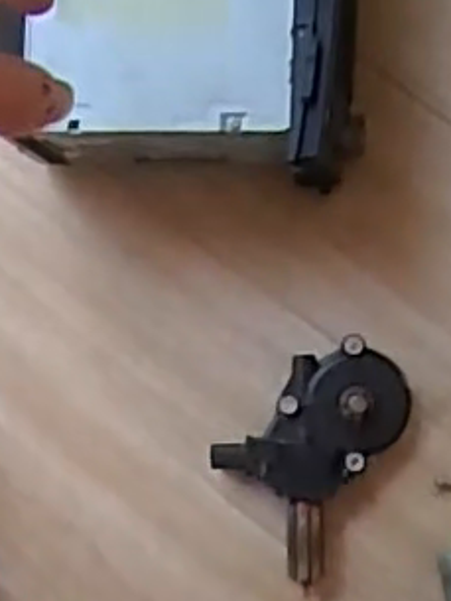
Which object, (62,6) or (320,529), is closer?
(62,6)

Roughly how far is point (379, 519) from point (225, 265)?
0.570 ft

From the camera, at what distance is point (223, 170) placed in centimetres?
66.7

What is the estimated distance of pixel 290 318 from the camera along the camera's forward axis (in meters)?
0.658

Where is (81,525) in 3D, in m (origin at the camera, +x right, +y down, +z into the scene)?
(-0.087, 0.136, 0.668)

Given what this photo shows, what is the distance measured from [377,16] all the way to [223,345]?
8.10 inches

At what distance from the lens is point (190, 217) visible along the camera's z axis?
66.7 cm

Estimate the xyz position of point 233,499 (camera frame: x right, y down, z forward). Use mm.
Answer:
(5, 118, 659)

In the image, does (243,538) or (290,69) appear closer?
(290,69)

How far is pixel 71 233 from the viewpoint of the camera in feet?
2.201

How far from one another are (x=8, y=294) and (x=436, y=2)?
0.976 ft

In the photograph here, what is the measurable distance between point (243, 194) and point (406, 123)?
0.331 ft

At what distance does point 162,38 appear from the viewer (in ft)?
1.840

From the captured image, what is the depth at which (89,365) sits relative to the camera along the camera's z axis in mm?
672

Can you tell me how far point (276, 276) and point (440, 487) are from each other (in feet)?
0.507

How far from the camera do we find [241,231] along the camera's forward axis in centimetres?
66.5

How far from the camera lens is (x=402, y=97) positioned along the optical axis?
0.653 metres

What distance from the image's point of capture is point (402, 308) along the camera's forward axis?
658mm

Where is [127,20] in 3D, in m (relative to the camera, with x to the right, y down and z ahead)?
(-0.049, -0.137, 0.561)

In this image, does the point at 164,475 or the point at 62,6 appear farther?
the point at 164,475

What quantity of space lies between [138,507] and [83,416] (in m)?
0.064
